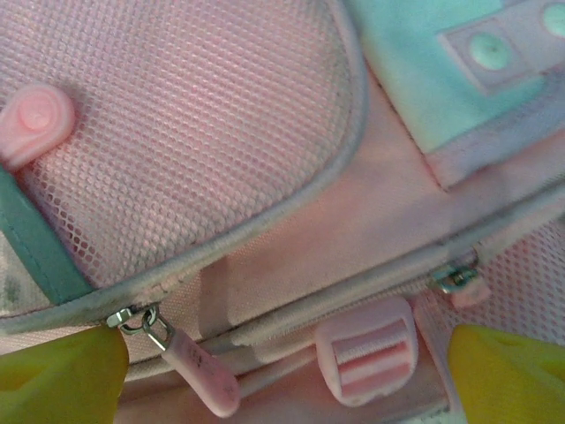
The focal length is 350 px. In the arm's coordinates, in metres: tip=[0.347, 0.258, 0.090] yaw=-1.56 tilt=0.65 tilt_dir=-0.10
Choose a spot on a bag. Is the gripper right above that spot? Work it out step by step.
Bag: at (109, 215)
Spot straight below the gripper: (287, 341)
Offset right in the picture ≈ -0.045 m
Offset up in the picture ≈ 0.032 m
Picture right, in the arm's axes = (cos(yaw), sin(yaw)) = (cos(-1.56), sin(-1.56)) = (0.011, -1.000)
Picture up, in the arm's axes = (-sin(yaw), cos(yaw)) = (1.000, 0.011)
Move = offset right * picture right + offset up * picture up = -0.045 * (0.011, -1.000) + 0.032 * (1.000, 0.011) = (0.032, 0.045) m
Target = tip + move = (0.347, 0.258) + (0.032, 0.045) = (0.379, 0.303) m
Distance to move = sqrt(0.032^2 + 0.045^2) = 0.055 m
Lined up (within 0.02 m)? 0.055 >= 0.02, so no
